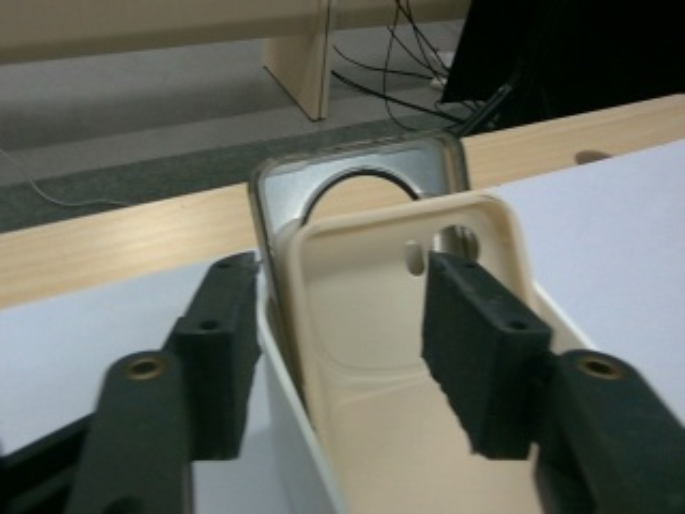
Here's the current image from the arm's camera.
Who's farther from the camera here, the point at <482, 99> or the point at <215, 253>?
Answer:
point at <482, 99>
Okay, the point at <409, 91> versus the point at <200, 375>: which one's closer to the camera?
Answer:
point at <200, 375>
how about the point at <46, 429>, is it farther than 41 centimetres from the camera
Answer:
No.
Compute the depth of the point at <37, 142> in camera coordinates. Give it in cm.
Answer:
152.8
